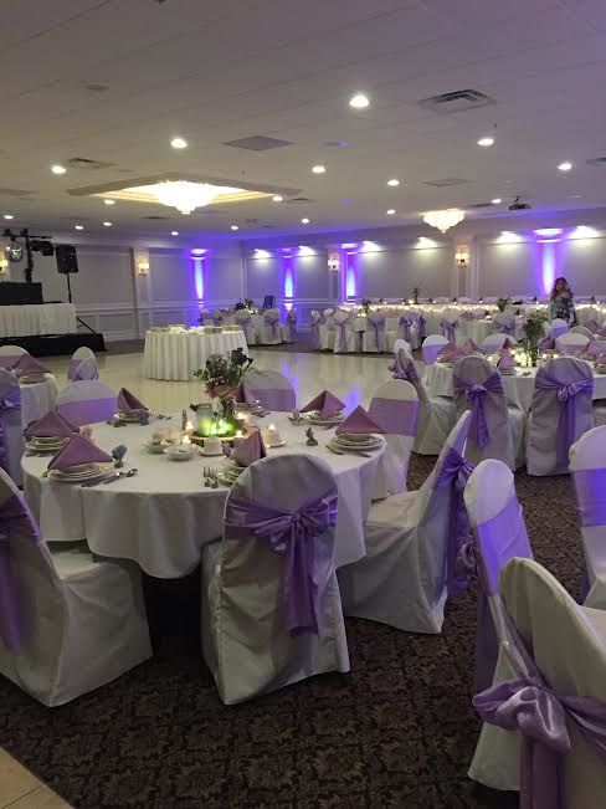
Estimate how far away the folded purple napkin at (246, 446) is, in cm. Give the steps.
Edge pixels: (231, 457), (264, 443)
Actual size ≈ 14.4 cm
Apparent size = √((264 − 231)² + (457 − 443)²) = 36 px
Focal length ≈ 680 px
Distance = focal length × actual size ÷ apparent size = 680 × 14.4 ÷ 36 = 272.0 cm
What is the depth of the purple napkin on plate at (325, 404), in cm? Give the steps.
Edge pixels: (302, 413), (330, 391)
Actual size ≈ 19.0 cm
Apparent size = √((330 − 302)² + (413 − 391)²) = 36 px
Distance = focal length × actual size ÷ apparent size = 680 × 19.0 ÷ 36 = 358.9 cm
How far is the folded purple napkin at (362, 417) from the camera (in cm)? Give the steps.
Edge pixels: (337, 430), (382, 430)
Actual size ≈ 21.3 cm
Apparent size = 382 − 337 = 45 px
Distance = focal length × actual size ÷ apparent size = 680 × 21.3 ÷ 45 = 321.9 cm
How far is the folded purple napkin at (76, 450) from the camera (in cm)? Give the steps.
Edge pixels: (47, 468), (110, 456)
Actual size ≈ 26.4 cm
Apparent size = √((110 − 47)² + (468 − 456)²) = 64 px
Distance = focal length × actual size ÷ apparent size = 680 × 26.4 ÷ 64 = 280.5 cm
